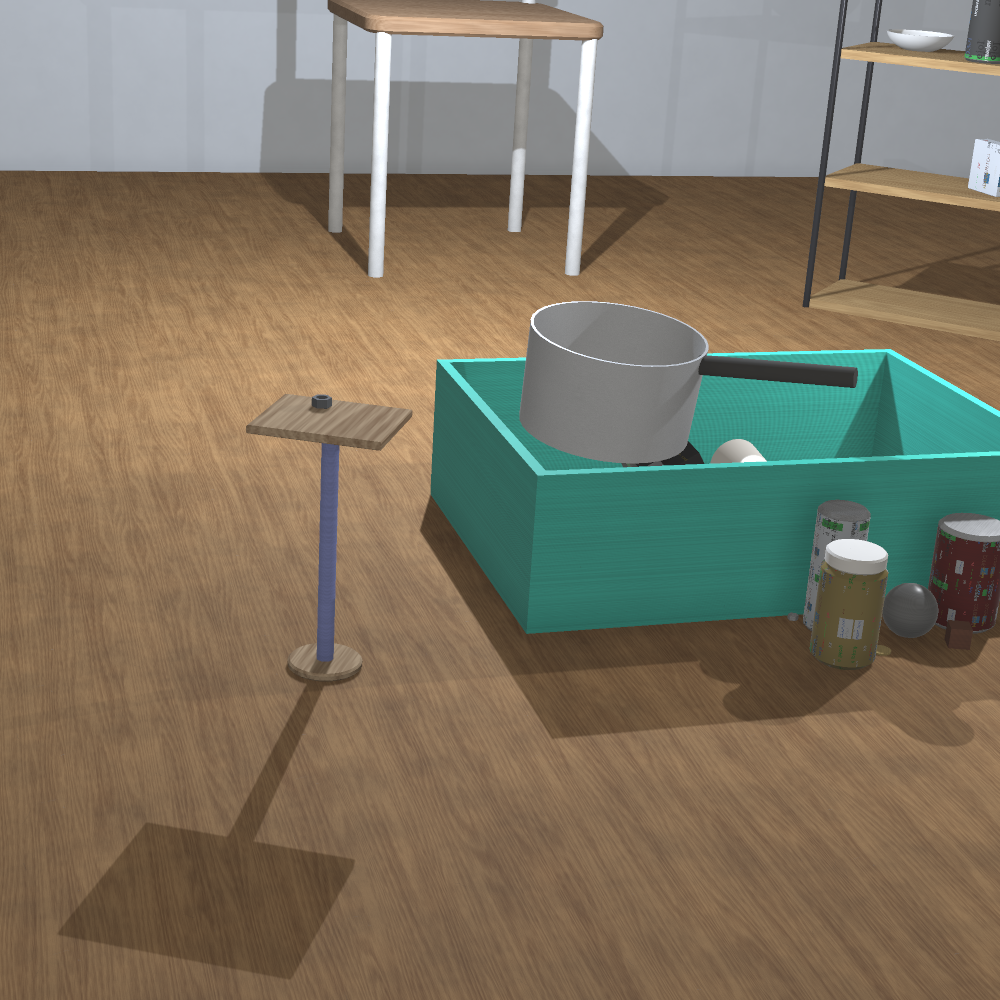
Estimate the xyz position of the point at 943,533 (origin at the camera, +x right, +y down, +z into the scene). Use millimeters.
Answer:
(459, 35, 1764)

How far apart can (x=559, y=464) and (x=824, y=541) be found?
0.460 meters

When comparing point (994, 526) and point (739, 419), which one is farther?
point (739, 419)

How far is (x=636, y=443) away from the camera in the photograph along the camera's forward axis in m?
1.848

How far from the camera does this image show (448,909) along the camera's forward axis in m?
1.261

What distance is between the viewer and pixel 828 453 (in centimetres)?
219.7

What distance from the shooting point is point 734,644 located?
1722 mm

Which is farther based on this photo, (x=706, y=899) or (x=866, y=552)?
(x=866, y=552)

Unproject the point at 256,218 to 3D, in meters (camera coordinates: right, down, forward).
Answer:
(-0.504, -0.582, 3.523)

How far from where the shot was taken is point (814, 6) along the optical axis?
13.956 feet

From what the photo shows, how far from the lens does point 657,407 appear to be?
1.836 m

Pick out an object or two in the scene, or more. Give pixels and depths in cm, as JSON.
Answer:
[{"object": "can", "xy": [967, 570], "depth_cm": 175.3}, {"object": "jar", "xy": [849, 604], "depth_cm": 165.1}]

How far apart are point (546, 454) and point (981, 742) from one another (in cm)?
70.9

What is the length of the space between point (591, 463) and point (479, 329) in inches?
29.61

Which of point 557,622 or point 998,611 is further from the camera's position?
point 998,611

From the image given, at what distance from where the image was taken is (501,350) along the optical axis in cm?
269.4

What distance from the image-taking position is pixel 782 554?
1768 mm

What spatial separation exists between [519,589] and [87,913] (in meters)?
0.630
